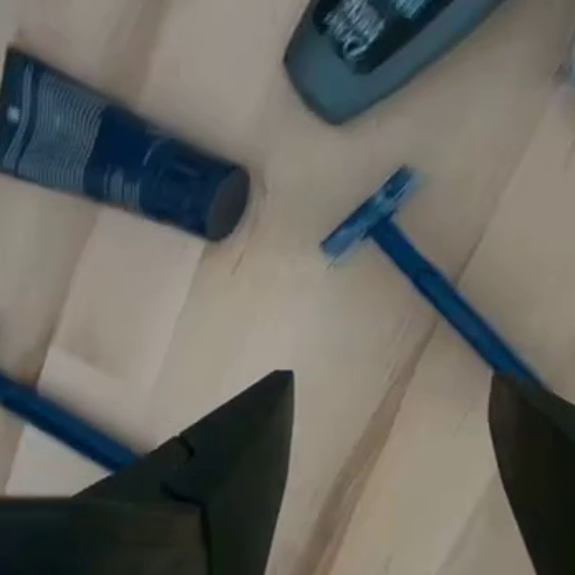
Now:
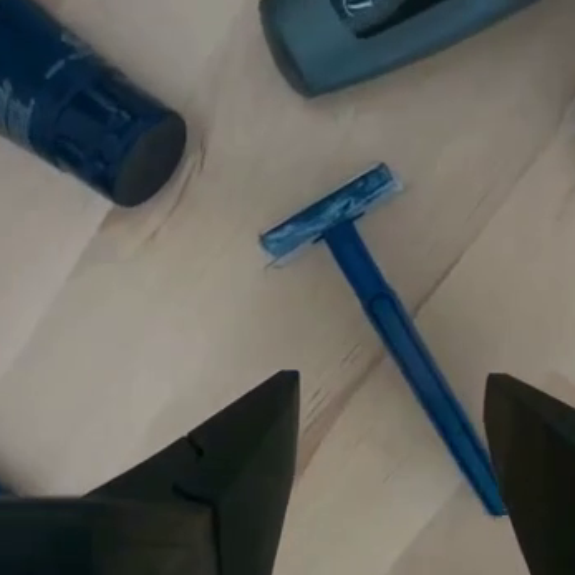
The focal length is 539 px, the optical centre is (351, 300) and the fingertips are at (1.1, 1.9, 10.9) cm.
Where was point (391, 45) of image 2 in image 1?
[391, 72]
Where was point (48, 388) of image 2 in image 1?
[186, 390]
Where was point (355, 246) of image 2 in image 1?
[395, 235]
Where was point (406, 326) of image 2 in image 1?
[452, 291]
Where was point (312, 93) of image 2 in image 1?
[338, 123]
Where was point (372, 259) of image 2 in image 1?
[411, 243]
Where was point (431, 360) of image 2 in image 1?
[479, 316]
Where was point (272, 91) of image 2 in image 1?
[309, 129]
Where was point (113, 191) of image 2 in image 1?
[205, 232]
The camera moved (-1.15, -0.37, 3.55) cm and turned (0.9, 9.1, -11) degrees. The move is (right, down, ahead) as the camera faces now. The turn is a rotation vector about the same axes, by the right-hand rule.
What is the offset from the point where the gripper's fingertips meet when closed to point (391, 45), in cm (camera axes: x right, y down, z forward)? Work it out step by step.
In image 1: (391, 72)
Lens distortion: small
Corrected for the turn = (391, 72) rotated by (-0.9, -9.1, 11) degrees = (347, 87)
Shift in x = 347 − 391 = -44 px
Pixels from centre = 347 − 351 = -4 px
Depth = (focal length × move right − pixels from centre × move ahead) ÷ shift = (539 × (-1.15) − (-4) × 3.55) ÷ (-44) = (-619.85 − (-14.2)) ÷ (-44) = -605.65 ÷ (-44) = 13.8 cm
Right of the camera = (x − centre x) × depth ÷ focal length = (391 − 351) × 13.8 ÷ 539 = 1.0 cm
Down from the camera = (y − centre y) × depth ÷ focal length = (45 − 300) × 13.8 ÷ 539 = -6.5 cm
Offset = (right, down, depth) − fingertips = (1.0, -6.5, 13.8) − (1.1, 1.9, 10.9) = (-0.1, -8.4, 2.9) cm
Between the fingers? no
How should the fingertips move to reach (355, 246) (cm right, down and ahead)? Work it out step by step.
In image 1: (395, 235)
Lens distortion: small
Corrected for the turn = (395, 235) rotated by (-0.9, -9.1, 11) degrees = (320, 245)
Shift in x = 320 − 355 = -35 px
Pixels from centre = 320 − 351 = -31 px
Depth = (focal length × move right − pixels from centre × move ahead) ÷ shift = (539 × (-1.15) − (-31) × 3.55) ÷ (-35) = (-619.85 − (-110.05)) ÷ (-35) = -509.8 ÷ (-35) = 14.6 cm
Right of the camera = (x − centre x) × depth ÷ focal length = (355 − 351) × 14.6 ÷ 539 = 0.1 cm
Down from the camera = (y − centre y) × depth ÷ focal length = (246 − 300) × 14.6 ÷ 539 = -1.5 cm
Offset = (right, down, depth) − fingertips = (0.1, -1.5, 14.6) − (1.1, 1.9, 10.9) = (-1.0, -3.4, 3.7) cm
Between the fingers? no
